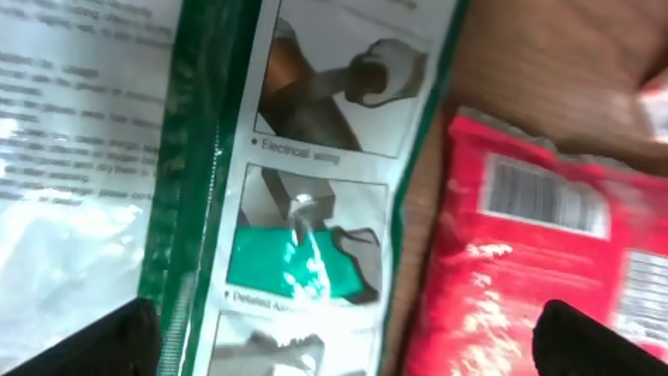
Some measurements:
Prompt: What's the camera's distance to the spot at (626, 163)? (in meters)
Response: about 0.186 m

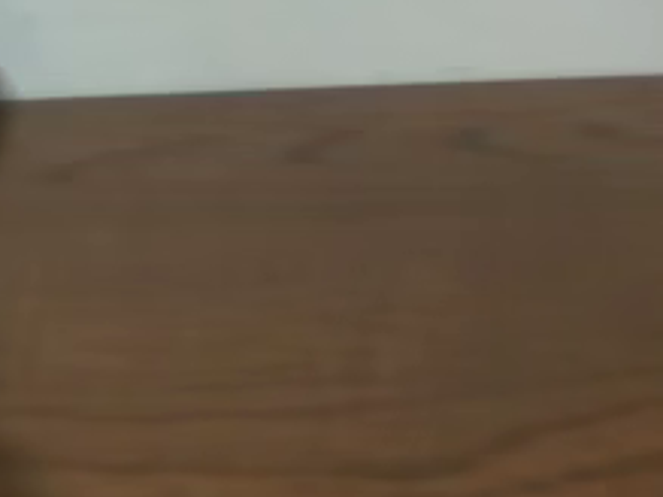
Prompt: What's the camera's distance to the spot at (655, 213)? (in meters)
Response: about 0.466 m

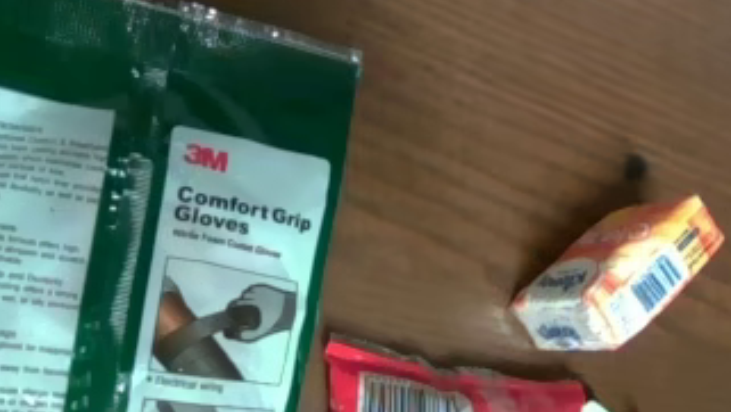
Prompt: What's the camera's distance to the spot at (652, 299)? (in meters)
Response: about 0.281 m

